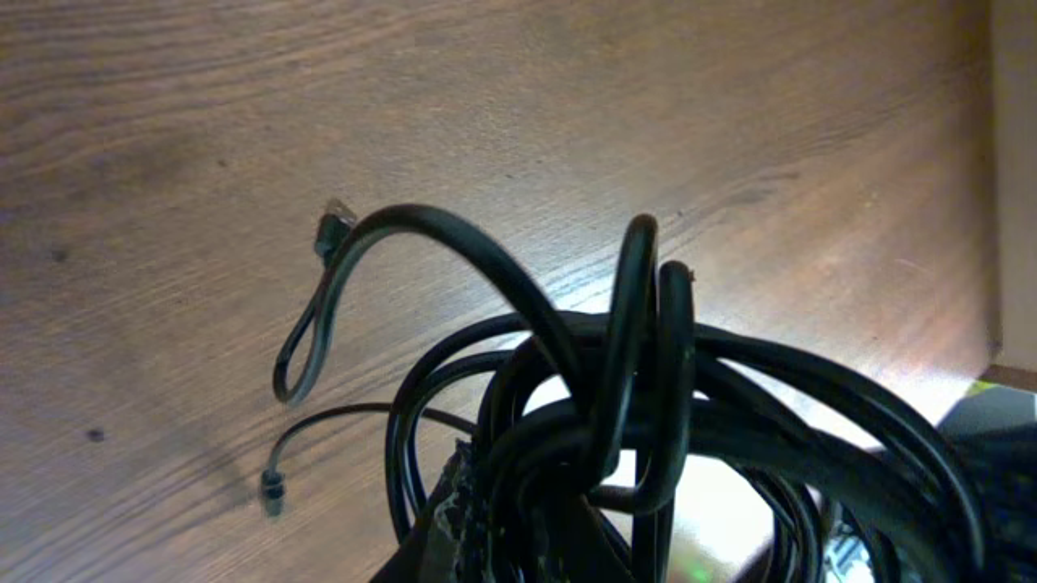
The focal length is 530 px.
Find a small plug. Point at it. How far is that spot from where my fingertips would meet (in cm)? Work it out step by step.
Where the fingertips would meet: pixel (514, 478), depth ~ 9.5 cm
Small plug: pixel (336, 224), depth ~ 24.8 cm
Ahead = object depth - fingertip depth = 24.8 - 9.5 = 15.3 cm
Right of the fingertips ~ -8.6 cm
Down from the fingertips ~ -6.6 cm
Straight-line distance = sqrt(ahead**2 + right**2 + down**2) = sqrt(15.3**2 + (-8.6)**2 + (-6.6)**2) = 18.8 cm
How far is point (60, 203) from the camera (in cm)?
20.0
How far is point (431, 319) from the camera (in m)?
0.28
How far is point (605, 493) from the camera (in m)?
0.09
